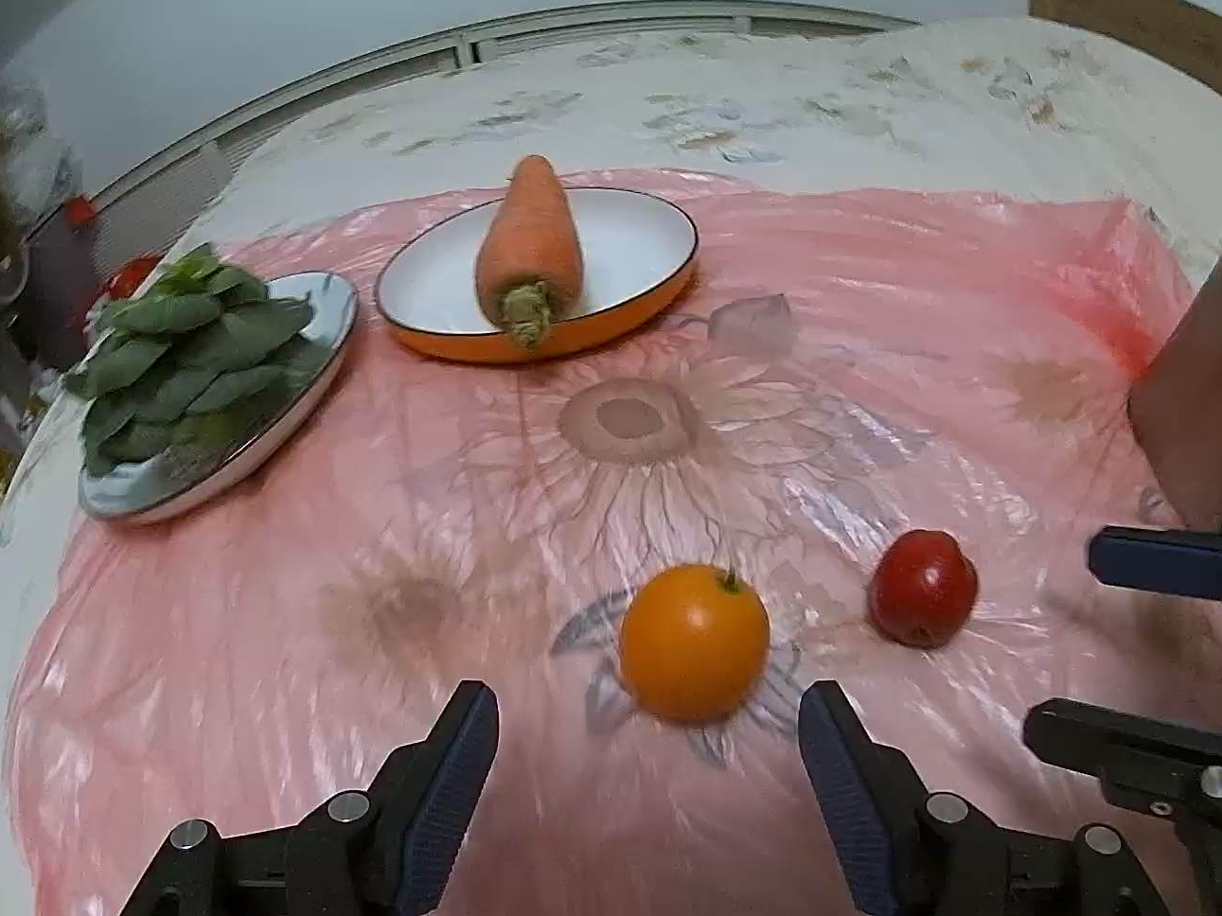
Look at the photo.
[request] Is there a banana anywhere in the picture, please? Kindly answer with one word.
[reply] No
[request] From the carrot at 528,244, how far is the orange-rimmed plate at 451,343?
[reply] 0.055 metres.
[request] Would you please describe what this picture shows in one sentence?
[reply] Black gripper fingers reach over a table covered with pink plastic film, where there are a round orange fruit or vegetable, a small red one, a carrot on a plate and a plate of green leaves.
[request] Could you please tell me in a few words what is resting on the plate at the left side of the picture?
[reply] A pile of green leaves
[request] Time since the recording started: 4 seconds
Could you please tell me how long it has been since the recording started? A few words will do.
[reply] 4 seconds
